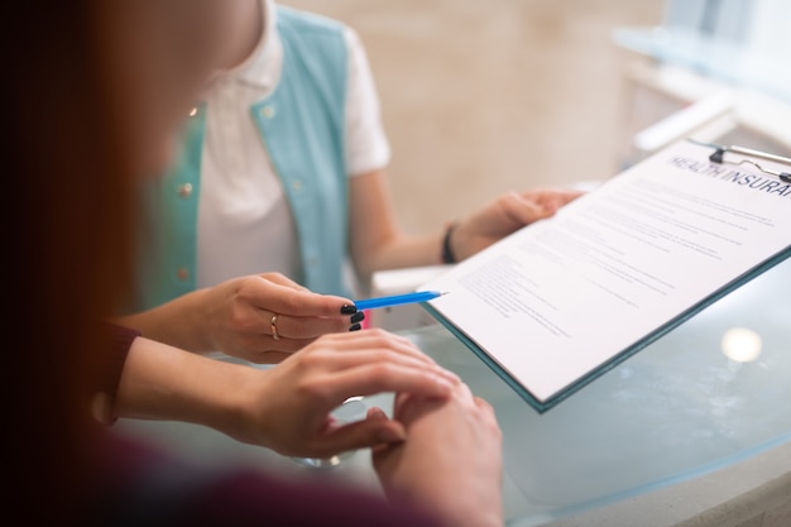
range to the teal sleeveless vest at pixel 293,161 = 114.4 cm
